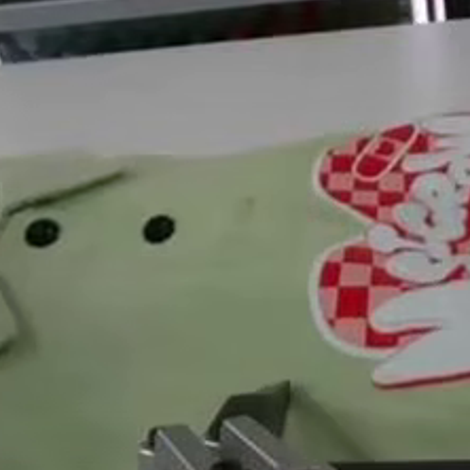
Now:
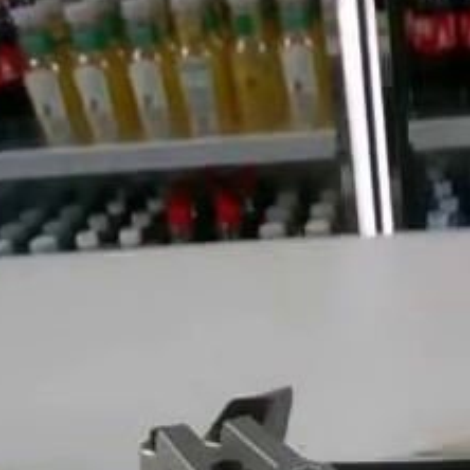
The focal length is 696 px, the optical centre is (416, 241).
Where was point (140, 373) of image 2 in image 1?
[246, 115]
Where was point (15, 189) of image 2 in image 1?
[101, 34]
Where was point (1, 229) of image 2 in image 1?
hidden
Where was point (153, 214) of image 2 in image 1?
hidden
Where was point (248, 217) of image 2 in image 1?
hidden
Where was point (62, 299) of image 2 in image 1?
[174, 75]
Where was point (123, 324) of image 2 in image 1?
[227, 88]
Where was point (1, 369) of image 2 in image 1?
[138, 117]
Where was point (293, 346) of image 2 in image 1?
[364, 94]
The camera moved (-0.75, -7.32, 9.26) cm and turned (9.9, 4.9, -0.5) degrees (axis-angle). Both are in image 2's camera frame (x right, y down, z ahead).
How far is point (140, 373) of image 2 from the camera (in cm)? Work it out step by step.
Same point in image 1: (246, 115)
Lens distortion: small
With the camera's turn undone = (246, 115) rotated by (-9.9, -4.9, 0.5) degrees = (185, 233)
Shift in y = 233 - 373 = -140 px
Pixels from centre = 233 - 241 = -8 px
Depth = (focal length * move down - pixels from centre * move ahead) / shift = (696 * (-7.32) - (-8) * 9.26) / (-140) = (-5094.72 - (-74.08)) / (-140) = -5020.64 / (-140) = 35.9 cm
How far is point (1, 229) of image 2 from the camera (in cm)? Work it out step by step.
Same point in image 1: hidden, so can't triangulate
Estimated depth ≈ 113.4 cm
